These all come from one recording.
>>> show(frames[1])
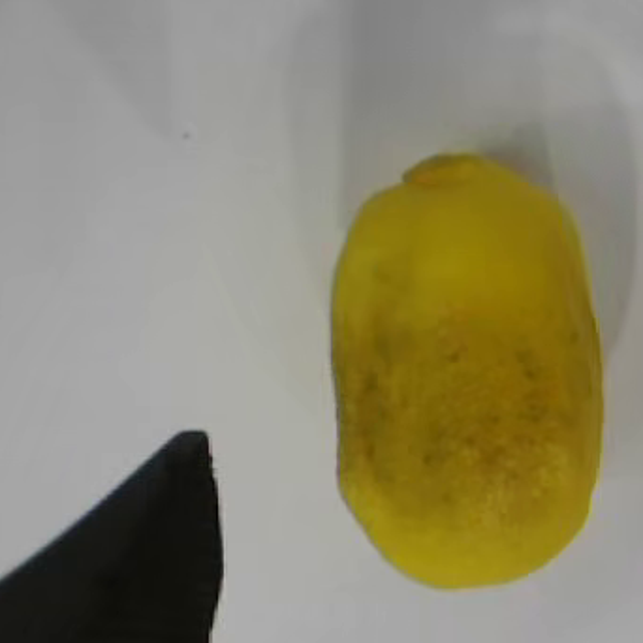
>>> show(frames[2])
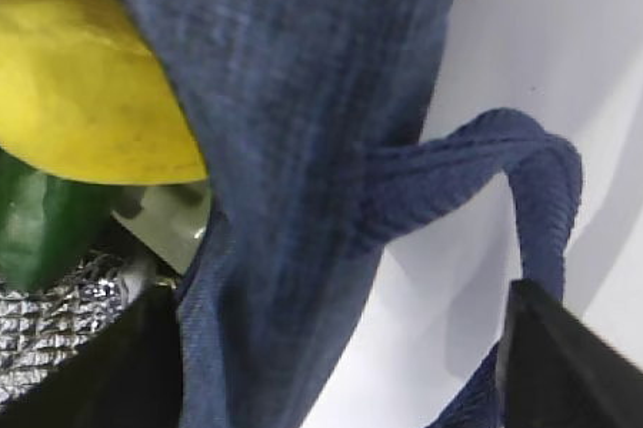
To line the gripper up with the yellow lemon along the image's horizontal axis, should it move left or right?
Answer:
left
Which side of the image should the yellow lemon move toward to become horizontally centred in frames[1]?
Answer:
left
